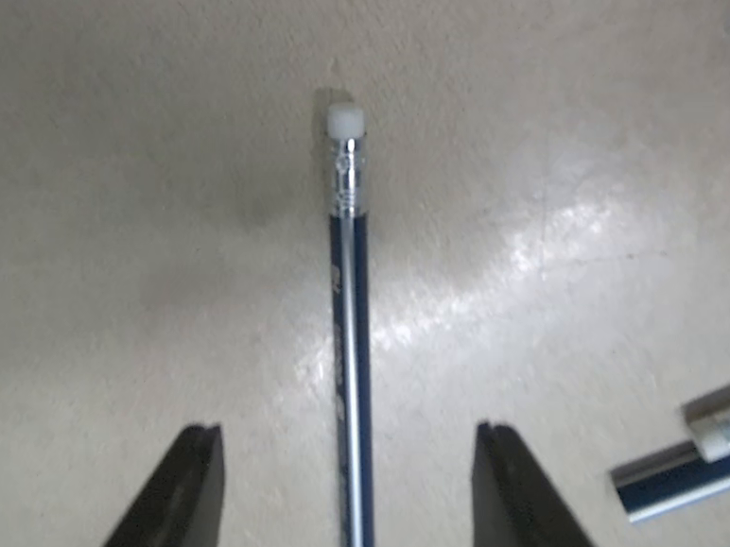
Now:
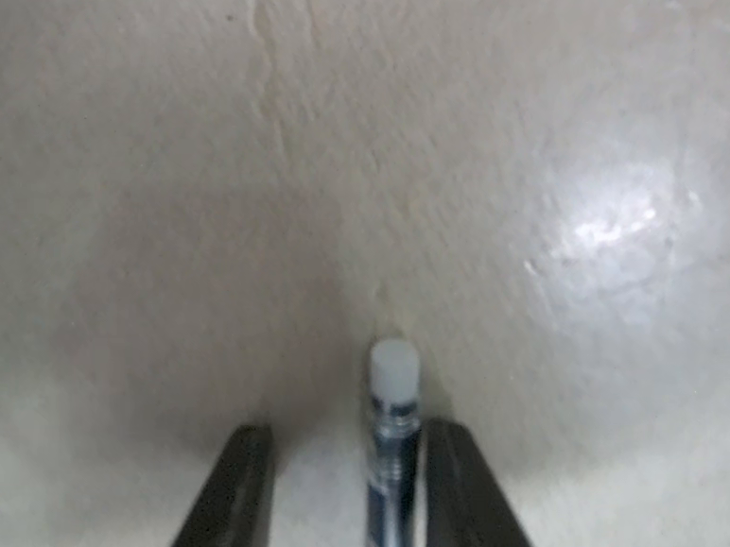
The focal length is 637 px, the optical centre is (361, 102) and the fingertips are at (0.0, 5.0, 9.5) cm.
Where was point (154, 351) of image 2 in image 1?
[164, 125]
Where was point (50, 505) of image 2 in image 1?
[84, 263]
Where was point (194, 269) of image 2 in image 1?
[193, 54]
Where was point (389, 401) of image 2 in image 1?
[344, 140]
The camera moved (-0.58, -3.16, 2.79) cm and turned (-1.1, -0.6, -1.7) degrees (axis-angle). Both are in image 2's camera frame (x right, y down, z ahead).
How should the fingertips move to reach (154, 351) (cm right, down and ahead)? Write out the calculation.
Same point in image 1: (164, 125)
Lens distortion: small
Corrected for the turn = (164, 125) rotated by (1.1, 0.6, 1.7) degrees = (171, 107)
Parallax in y = 107 - 351 = -244 px
Pixels from centre = 107 - 102 = 5 px
Depth = (focal length * move down - pixels from centre * move ahead) / parallax = (637 * (-3.16) - 5 * 2.79) / (-244) = (-2012.92 - 13.95) / (-244) = -2026.87 / (-244) = 8.3 cm
Right of the camera: about -2.7 cm
Down from the camera: about 3.0 cm
From the fingertips = (right, down, depth) - fingertips = (-2.7, 3.0, 8.3) - (0.0, 5.0, 9.5) = (-2.7, -2.0, -1.2) cm
If I closed now, would that point be between the fingertips? no
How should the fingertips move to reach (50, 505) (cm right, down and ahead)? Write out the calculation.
Same point in image 1: (84, 263)
Lens distortion: small
Corrected for the turn = (84, 263) rotated by (1.1, 0.6, 1.7) degrees = (89, 241)
Parallax in y = 241 - 505 = -264 px
Pixels from centre = 241 - 102 = 139 px
Depth = (focal length * move down - pixels from centre * move ahead) / parallax = (637 * (-3.16) - 139 * 2.79) / (-264) = (-2012.92 - 387.81) / (-264) = -2400.73 / (-264) = 9.1 cm
Right of the camera: about -4.4 cm
Down from the camera: about 5.4 cm
From the fingertips = (right, down, depth) - fingertips = (-4.4, 5.4, 9.1) - (0.0, 5.0, 9.5) = (-4.4, 0.4, -0.4) cm
If I closed now, would that point be between the fingertips? maybe
